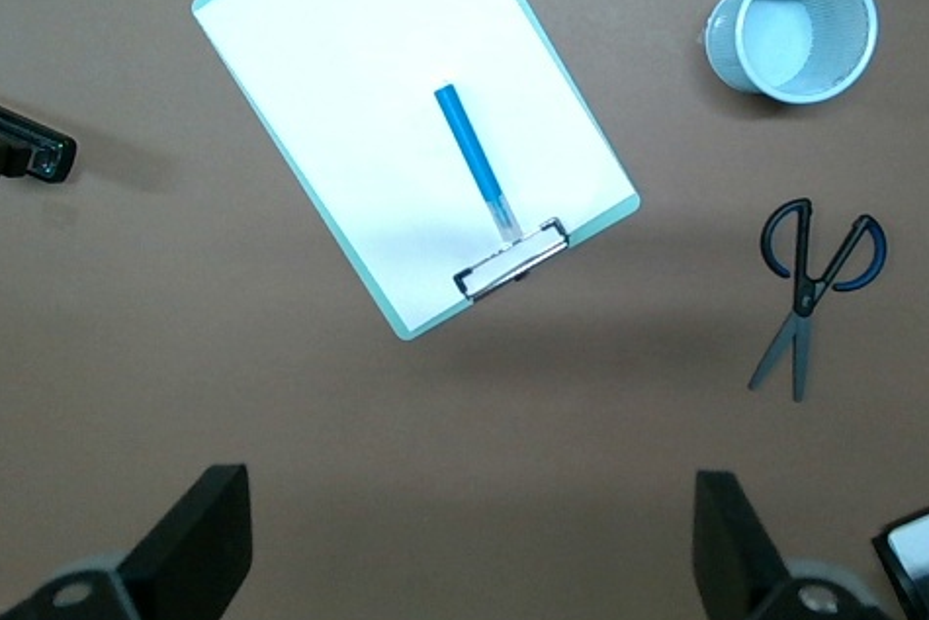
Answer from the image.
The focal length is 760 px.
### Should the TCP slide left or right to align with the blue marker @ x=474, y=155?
Left, I think.

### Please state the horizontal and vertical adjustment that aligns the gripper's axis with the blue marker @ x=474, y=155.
You'd move 2.6 cm left and 5.7 cm up.

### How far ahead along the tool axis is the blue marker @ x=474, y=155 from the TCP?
Roughly 41.5 cm.

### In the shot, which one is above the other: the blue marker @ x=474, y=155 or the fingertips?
In the shot, the blue marker @ x=474, y=155 is above the fingertips.

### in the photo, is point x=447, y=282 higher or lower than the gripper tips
In the photo, point x=447, y=282 appears higher than the gripper tips.

